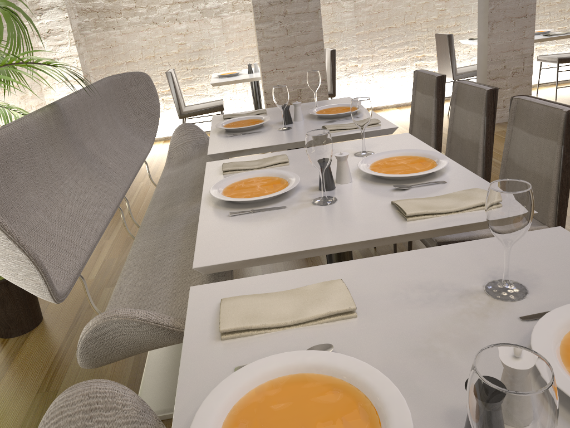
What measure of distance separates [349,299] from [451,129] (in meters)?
1.92

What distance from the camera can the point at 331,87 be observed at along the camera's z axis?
5.49m

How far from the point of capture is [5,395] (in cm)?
205

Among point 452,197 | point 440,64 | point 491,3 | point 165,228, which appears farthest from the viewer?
point 440,64

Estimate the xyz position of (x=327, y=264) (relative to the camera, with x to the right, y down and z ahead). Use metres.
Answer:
(0.10, 0.17, 1.20)

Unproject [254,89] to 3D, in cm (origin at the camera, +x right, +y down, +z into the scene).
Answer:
(-34, -117, 554)

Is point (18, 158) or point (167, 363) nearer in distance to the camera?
point (18, 158)

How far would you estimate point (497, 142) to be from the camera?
4534mm

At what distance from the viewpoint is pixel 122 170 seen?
2.61 metres

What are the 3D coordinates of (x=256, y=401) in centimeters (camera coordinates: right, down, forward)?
(-5, 33, 78)

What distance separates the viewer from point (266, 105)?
15.8 ft

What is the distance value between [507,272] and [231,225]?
799 mm

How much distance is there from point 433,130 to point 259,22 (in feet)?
7.69

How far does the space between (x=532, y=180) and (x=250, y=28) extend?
4.69 meters

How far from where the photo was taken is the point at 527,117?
1978mm

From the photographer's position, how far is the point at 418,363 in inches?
33.1

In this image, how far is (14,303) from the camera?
94.5 inches

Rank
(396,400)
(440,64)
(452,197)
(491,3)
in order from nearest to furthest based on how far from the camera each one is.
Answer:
(396,400) < (452,197) < (491,3) < (440,64)

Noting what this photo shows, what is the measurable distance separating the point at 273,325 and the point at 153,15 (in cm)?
560

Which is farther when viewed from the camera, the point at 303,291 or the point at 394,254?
the point at 394,254

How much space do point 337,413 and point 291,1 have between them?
14.3 ft

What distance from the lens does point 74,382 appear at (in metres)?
2.08

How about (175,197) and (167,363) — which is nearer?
(167,363)
